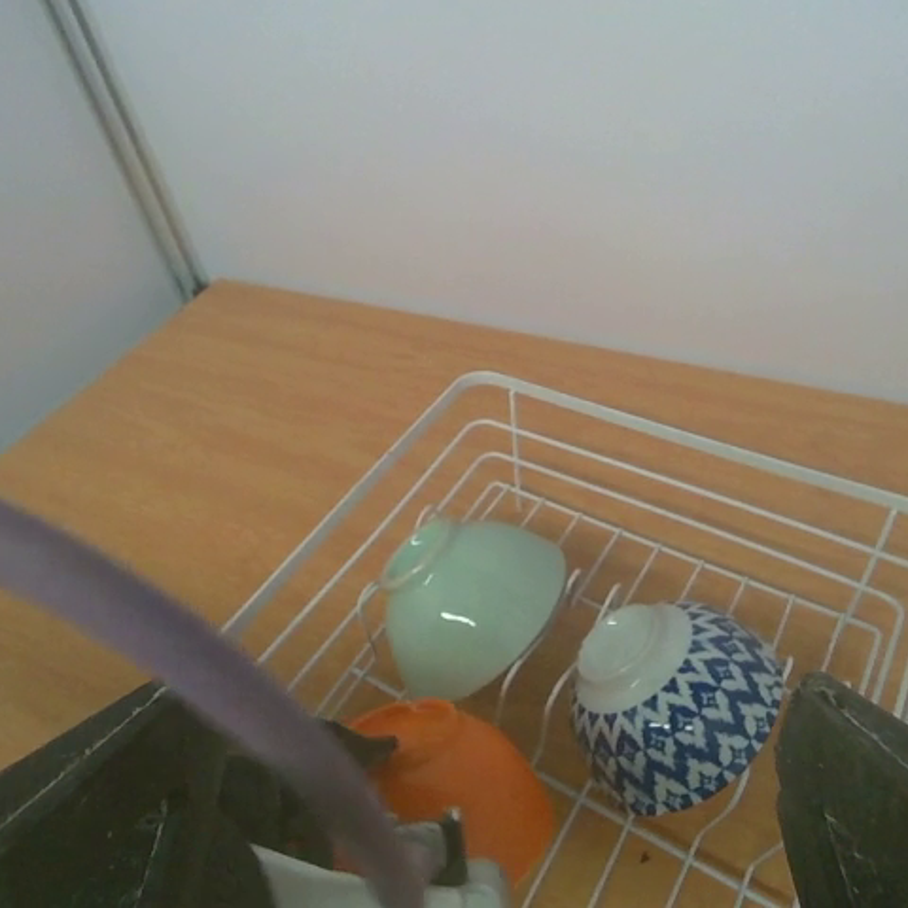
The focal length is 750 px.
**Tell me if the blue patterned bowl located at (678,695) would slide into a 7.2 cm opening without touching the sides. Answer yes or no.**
no

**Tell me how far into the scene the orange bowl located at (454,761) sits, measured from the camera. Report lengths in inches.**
12.2 in

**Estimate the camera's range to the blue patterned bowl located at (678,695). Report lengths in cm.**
33.8 cm

